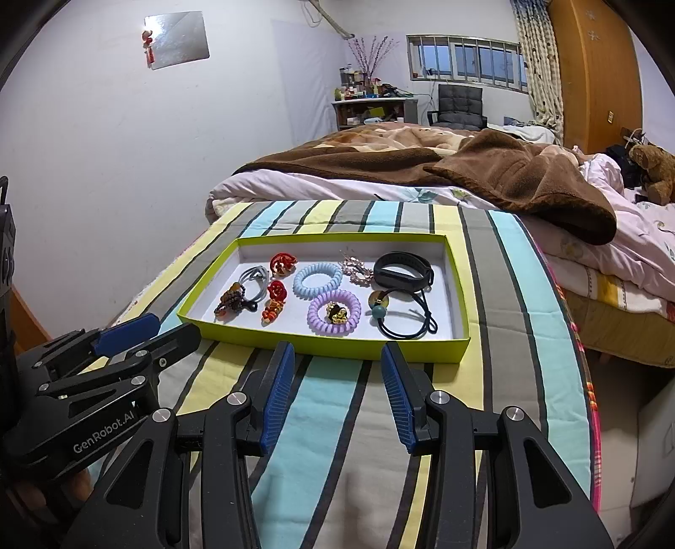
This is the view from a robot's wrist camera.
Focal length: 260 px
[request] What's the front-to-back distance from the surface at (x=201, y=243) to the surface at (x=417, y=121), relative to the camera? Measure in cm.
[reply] 171cm
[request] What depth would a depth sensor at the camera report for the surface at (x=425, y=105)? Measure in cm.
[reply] 203cm
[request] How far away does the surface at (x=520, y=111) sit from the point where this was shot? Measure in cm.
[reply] 154cm
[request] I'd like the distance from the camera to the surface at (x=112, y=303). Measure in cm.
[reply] 95cm
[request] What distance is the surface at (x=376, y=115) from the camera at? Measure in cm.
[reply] 216cm
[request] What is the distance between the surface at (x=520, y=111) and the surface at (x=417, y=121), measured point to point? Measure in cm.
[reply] 108cm
